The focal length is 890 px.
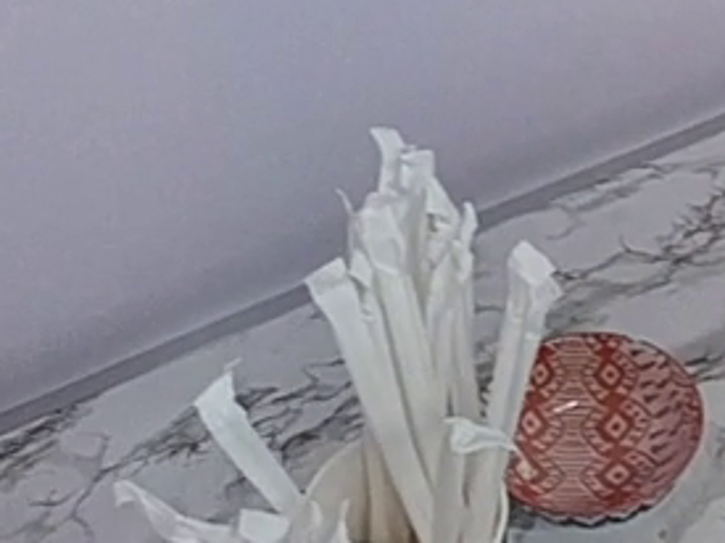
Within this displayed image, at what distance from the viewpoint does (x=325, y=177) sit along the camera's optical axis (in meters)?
0.627

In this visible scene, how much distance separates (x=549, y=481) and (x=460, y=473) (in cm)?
16.5

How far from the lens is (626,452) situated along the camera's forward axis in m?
0.463

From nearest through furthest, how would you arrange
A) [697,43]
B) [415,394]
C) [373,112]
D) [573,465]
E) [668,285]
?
[415,394]
[573,465]
[668,285]
[373,112]
[697,43]

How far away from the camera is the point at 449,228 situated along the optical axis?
11.73 inches

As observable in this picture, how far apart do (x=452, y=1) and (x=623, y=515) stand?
1.159 ft

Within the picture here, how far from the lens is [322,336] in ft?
1.989

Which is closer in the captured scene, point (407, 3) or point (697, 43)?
point (407, 3)

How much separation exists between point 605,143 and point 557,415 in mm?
285

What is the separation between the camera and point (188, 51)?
1.790 ft

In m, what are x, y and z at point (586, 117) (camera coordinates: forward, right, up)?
(0.665, 0.172, 0.119)

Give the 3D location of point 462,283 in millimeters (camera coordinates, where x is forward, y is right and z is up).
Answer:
(290, 33, -4)

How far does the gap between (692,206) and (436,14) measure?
0.230m

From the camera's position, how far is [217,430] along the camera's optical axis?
0.832ft

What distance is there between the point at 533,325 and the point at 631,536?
0.725 feet

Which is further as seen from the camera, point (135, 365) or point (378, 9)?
point (135, 365)

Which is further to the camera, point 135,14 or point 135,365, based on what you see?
point 135,365

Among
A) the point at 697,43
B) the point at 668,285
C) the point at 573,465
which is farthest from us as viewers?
the point at 697,43

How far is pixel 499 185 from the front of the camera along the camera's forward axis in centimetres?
67.8

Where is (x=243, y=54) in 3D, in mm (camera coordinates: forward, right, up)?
(557, -78, 137)

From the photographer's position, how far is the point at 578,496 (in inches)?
17.69

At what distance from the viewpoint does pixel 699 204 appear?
0.610m

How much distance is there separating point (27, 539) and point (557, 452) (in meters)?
0.339
